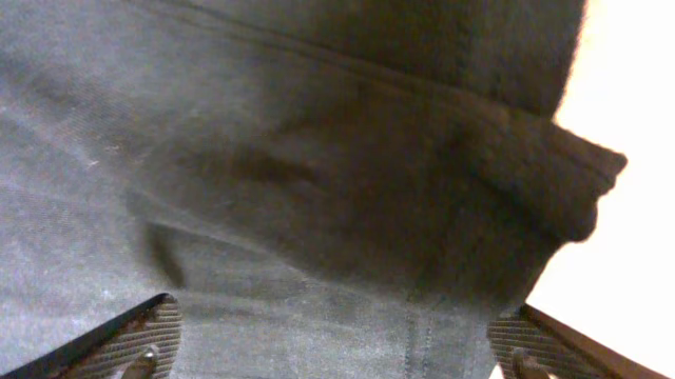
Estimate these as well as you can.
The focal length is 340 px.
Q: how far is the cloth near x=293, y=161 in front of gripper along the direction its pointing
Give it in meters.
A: 0.011 m.
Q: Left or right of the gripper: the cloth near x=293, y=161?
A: Left.
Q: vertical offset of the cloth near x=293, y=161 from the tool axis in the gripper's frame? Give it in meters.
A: Up by 0.041 m.
